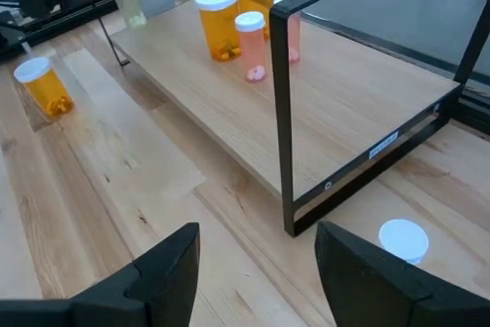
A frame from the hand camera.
(1) Looking down the gripper's axis, how far ahead of the tips is the slim pink bottle at (x=250, y=20)?
Solution: Around 23.2 cm
(2) For the tool to point directly at the slim pink bottle at (x=250, y=20), does it move up or down in the camera picture?
Solution: Up
